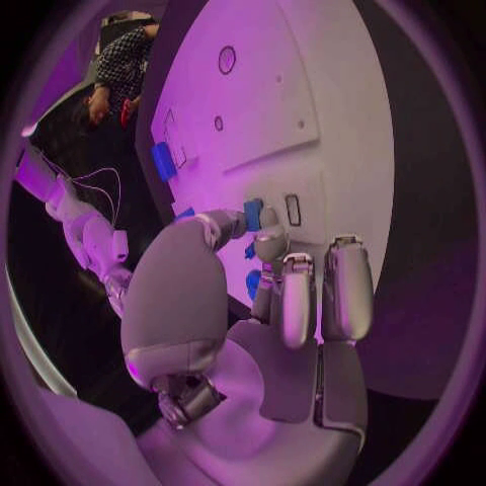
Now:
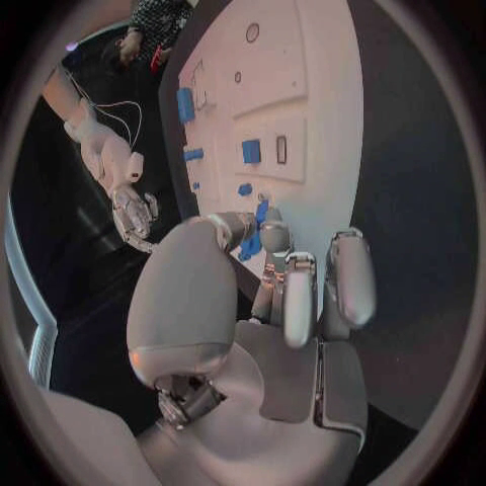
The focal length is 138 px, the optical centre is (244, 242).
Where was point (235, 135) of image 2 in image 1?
[229, 193]
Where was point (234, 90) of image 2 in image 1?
[217, 140]
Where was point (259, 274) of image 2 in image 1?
hidden
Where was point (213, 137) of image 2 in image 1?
[202, 195]
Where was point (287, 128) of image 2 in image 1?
[297, 183]
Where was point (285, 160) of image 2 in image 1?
[299, 222]
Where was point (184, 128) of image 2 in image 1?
[169, 186]
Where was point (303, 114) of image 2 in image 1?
[316, 163]
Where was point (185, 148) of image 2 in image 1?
[175, 207]
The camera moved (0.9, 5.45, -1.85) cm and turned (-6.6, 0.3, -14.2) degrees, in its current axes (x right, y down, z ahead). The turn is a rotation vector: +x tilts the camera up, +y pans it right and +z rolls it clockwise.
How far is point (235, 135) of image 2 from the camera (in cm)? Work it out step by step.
Match in image 1: (229, 193)
Lens distortion: too large to triangulate
Depth ~ 17.6 cm
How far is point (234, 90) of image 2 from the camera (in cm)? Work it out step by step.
Match in image 1: (217, 140)
Lens distortion: too large to triangulate
Depth ~ 14.1 cm
